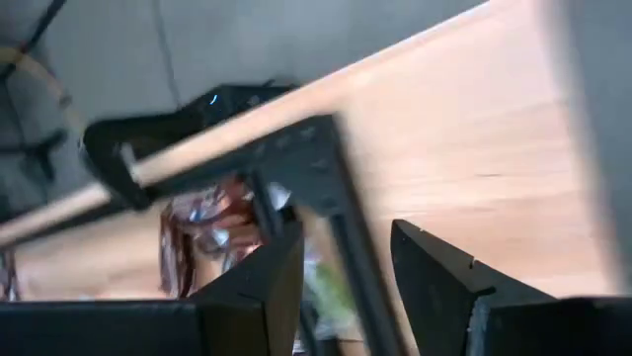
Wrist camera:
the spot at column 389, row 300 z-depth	20 cm
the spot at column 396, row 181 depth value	18 cm
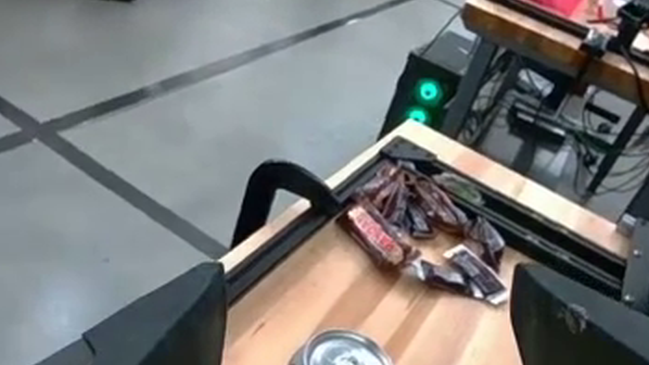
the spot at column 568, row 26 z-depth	166 cm
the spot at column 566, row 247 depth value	72 cm
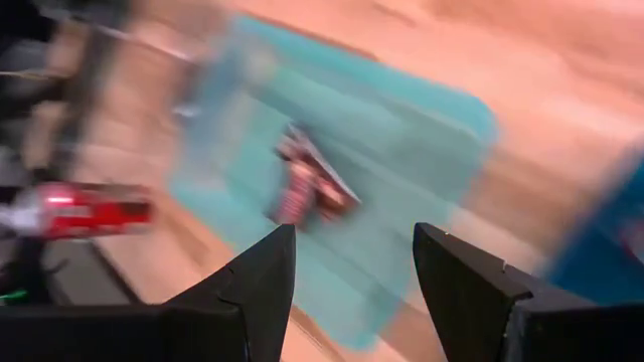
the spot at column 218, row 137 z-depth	39 cm
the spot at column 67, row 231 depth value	35 cm
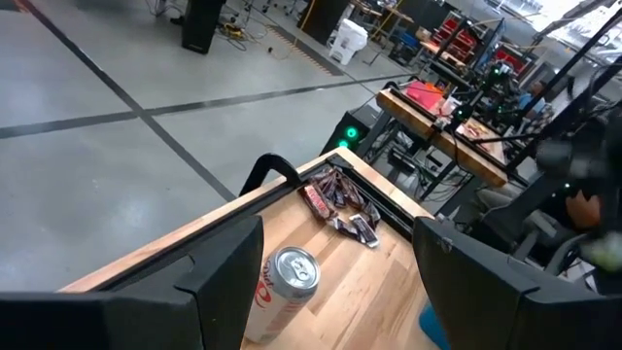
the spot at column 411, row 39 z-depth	588 cm
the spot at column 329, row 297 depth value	49 cm
